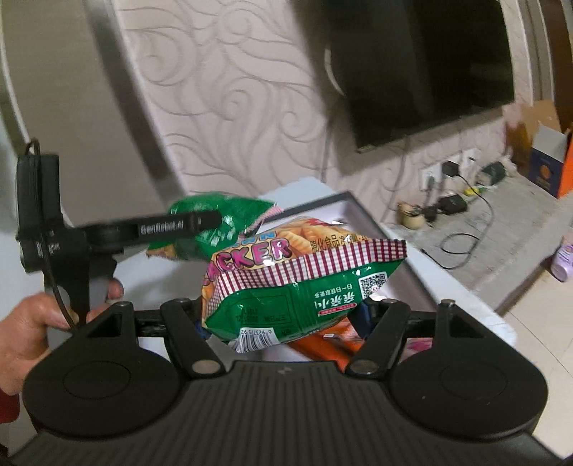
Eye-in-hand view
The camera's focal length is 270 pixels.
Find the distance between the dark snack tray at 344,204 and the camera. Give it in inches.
16.8 in
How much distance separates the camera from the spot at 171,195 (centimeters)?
58.3 cm
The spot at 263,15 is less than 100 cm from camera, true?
yes
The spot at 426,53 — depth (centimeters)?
56.8 cm
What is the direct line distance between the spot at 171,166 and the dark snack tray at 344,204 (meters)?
0.395 m
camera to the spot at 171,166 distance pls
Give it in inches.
22.1 in
